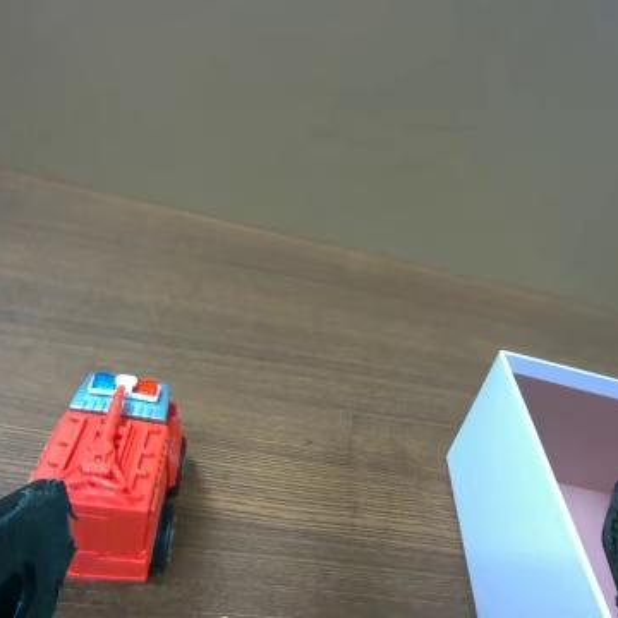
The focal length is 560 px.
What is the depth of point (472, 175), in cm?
59.7
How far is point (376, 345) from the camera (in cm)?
47.2
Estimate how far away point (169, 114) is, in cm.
55.1
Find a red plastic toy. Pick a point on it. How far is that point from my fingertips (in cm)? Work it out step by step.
Where the fingertips would meet: at (335, 508), depth ≈ 9.5 cm
Red plastic toy: at (117, 447), depth ≈ 22.2 cm
Forward = object depth − fingertip depth = 22.2 − 9.5 = 12.7 cm
Right of the fingertips ≈ -8.8 cm
Down from the fingertips ≈ 2.1 cm
Distance = √(forward² + right² + down²) = √(12.7² + (-8.8)² + 2.1²) = 15.6 cm
